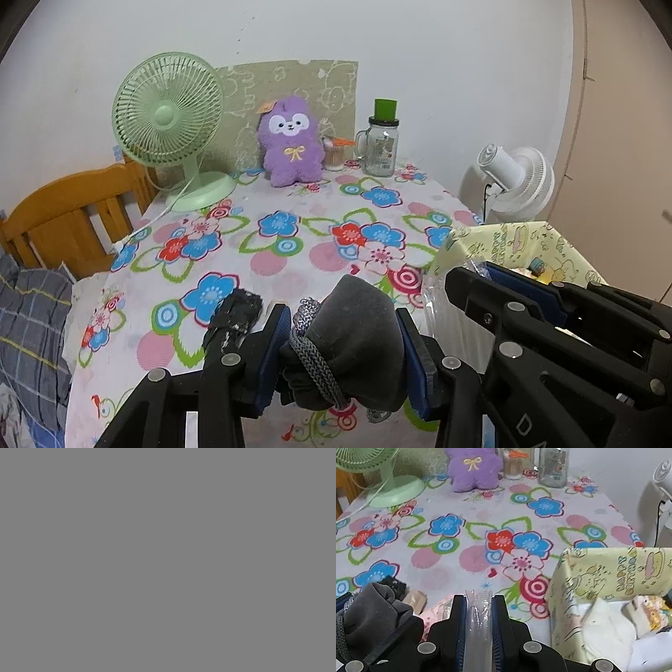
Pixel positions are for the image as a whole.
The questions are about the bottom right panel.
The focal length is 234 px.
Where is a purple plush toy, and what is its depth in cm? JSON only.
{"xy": [474, 452], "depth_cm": 54.8}
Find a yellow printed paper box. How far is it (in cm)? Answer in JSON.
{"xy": [631, 565], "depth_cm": 23.2}
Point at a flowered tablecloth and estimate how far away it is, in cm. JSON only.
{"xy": [464, 531], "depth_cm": 45.2}
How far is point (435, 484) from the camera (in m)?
0.644
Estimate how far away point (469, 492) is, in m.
0.586
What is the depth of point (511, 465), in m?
0.601
